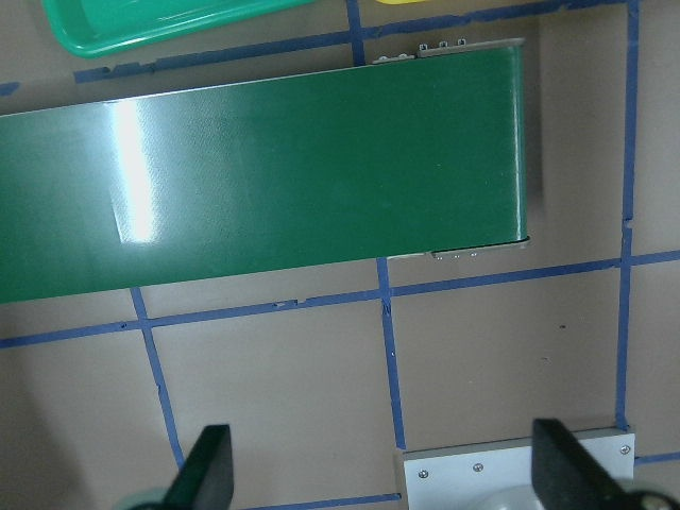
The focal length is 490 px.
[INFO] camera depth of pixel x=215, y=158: 38 centimetres
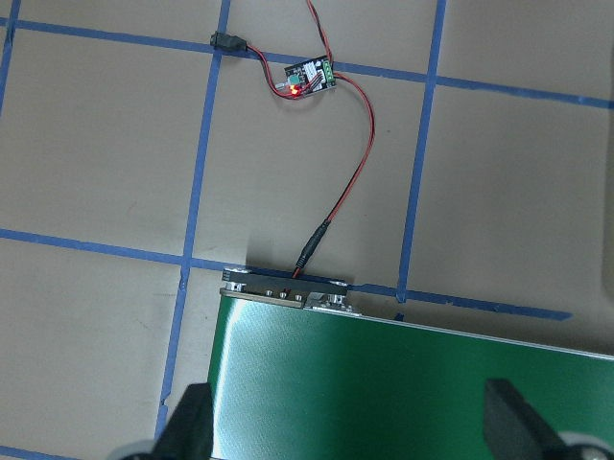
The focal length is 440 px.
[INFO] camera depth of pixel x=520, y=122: 49 centimetres
